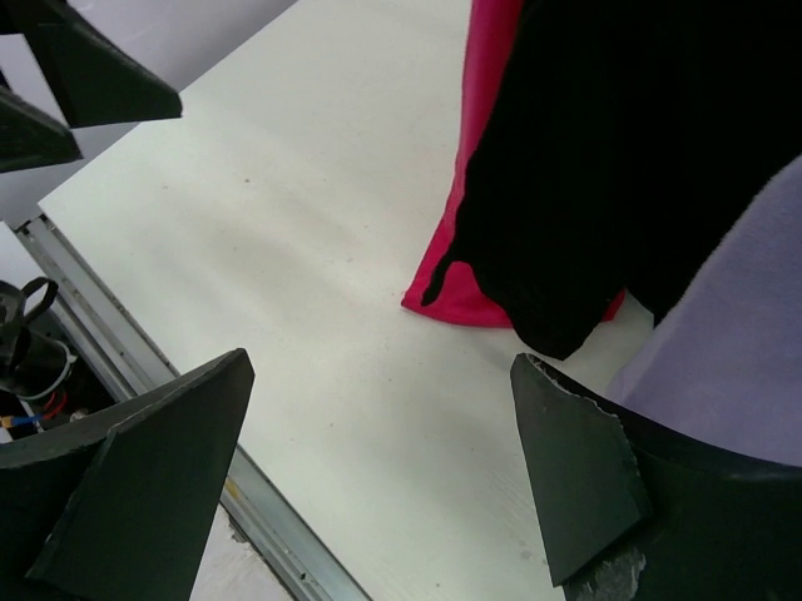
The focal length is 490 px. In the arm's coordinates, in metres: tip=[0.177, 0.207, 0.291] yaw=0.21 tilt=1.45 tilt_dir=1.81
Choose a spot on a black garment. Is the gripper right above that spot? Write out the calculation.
Black garment: at (644, 118)
Where the gripper would land: (466, 513)
Gap right in the image ≈ 0.115 m
Gap up in the image ≈ 0.132 m
Image right, in the arm's axes = (cos(yaw), sin(yaw)) = (cos(0.21), sin(0.21)) = (0.978, 0.208)
Image up, in the arm's axes = (-sin(yaw), cos(yaw)) = (-0.208, 0.978)
Move = gap right · image right + gap up · image up = 0.115 · (0.978, 0.208) + 0.132 · (-0.208, 0.978) = (0.085, 0.153) m
New position = tip + move = (0.177, 0.207) + (0.085, 0.153) = (0.262, 0.360) m
Distance to move = √(0.085² + 0.153²) = 0.175 m
Lined up (within 0.02 m)? 0.175 ≥ 0.02, so no
